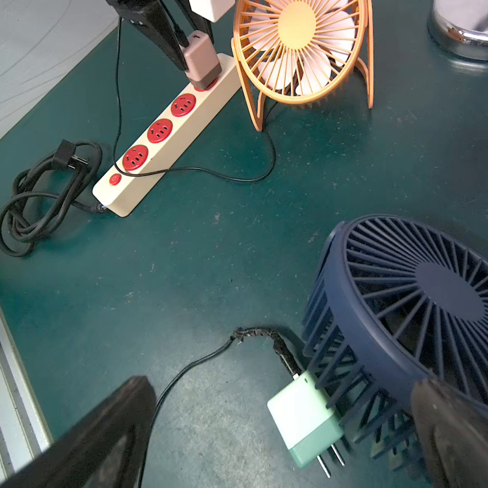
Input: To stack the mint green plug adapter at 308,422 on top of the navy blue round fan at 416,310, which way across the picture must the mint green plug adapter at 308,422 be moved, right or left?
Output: right
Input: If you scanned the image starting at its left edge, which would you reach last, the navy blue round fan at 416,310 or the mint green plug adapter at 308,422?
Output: the navy blue round fan
